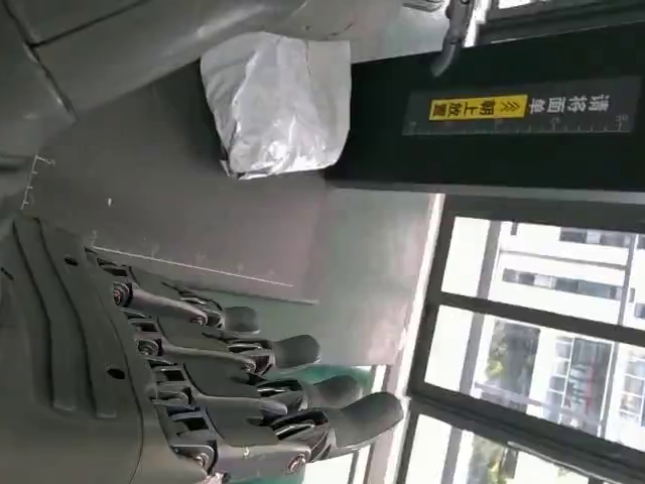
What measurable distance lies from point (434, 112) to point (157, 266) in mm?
281

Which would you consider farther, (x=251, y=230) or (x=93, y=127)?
(x=251, y=230)

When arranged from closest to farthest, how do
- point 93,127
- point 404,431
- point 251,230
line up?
point 93,127
point 251,230
point 404,431

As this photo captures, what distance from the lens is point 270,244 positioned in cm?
41.4

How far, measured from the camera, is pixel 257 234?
39.9 centimetres

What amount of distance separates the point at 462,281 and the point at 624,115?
180.5 cm

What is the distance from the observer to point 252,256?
397 millimetres

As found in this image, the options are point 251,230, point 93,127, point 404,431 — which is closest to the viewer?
point 93,127

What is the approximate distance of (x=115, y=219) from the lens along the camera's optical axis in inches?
11.27

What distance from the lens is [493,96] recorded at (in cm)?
38.0

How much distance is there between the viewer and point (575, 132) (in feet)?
1.11

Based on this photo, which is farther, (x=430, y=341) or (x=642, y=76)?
(x=430, y=341)

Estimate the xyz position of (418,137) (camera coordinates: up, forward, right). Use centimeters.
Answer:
(9.8, 41.5, 9.0)

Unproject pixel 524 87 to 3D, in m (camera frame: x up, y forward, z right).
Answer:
(0.128, 0.366, 0.167)

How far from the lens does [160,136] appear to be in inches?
12.11

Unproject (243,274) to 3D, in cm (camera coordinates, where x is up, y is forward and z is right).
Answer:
(-3.0, 39.0, -7.2)

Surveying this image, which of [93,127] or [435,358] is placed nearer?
[93,127]

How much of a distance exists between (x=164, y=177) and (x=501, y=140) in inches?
10.75

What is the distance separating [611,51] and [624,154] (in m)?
0.08

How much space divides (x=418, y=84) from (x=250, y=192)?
194mm

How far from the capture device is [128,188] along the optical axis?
0.29 metres

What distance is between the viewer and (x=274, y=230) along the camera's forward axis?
41.8 centimetres

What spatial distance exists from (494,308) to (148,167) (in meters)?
1.90
